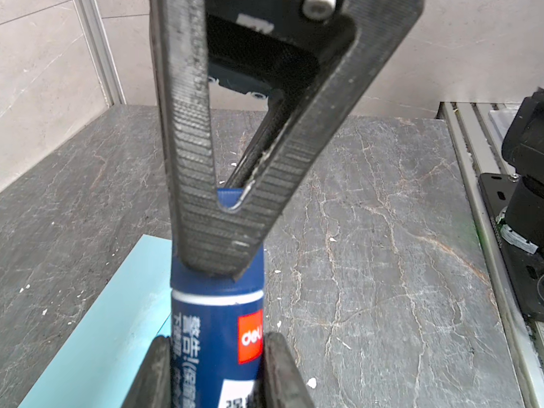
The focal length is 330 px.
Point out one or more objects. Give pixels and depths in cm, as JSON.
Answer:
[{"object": "glue stick", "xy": [215, 316], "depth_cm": 7.9}]

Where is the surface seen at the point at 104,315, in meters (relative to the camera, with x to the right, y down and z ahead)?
(-0.182, 0.111, 0.344)

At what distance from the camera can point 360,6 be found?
0.248ft

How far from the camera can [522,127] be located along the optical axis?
1.096ft

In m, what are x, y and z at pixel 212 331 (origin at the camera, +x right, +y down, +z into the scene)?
(-0.015, 0.027, 0.079)

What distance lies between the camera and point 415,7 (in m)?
0.079

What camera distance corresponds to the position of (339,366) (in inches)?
12.32

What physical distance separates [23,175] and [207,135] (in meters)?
0.649

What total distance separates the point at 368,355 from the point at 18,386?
32.2 centimetres

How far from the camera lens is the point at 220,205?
0.076 metres

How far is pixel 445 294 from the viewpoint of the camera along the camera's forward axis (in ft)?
1.195

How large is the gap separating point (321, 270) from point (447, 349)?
0.405 ft

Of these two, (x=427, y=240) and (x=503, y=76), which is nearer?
(x=427, y=240)

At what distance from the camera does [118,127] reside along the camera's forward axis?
0.661 metres

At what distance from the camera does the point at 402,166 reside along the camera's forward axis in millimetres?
517

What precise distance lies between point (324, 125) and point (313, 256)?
328 mm

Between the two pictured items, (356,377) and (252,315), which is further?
(356,377)

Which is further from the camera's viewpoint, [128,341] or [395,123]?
[395,123]
